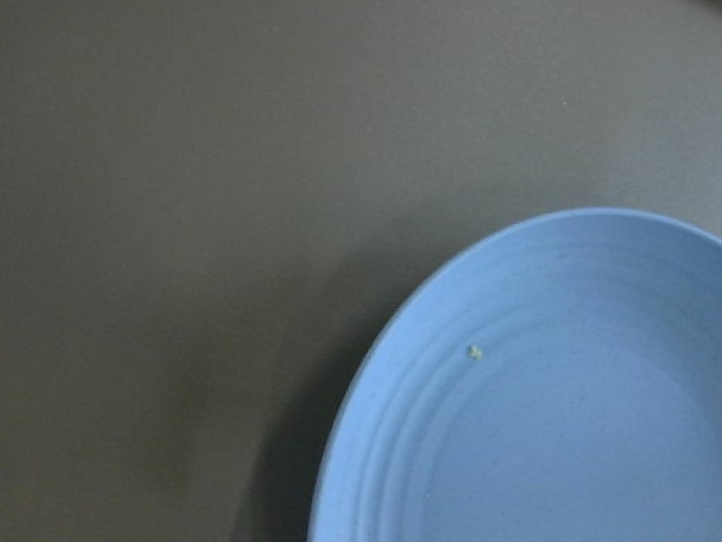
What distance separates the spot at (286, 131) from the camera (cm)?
around 23.1 centimeters

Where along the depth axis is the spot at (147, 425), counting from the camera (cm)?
around 20.0 centimeters

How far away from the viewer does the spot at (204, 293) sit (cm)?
around 21.2 centimeters

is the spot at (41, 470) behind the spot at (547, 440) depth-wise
no

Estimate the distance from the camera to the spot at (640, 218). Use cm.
around 23.4 centimeters

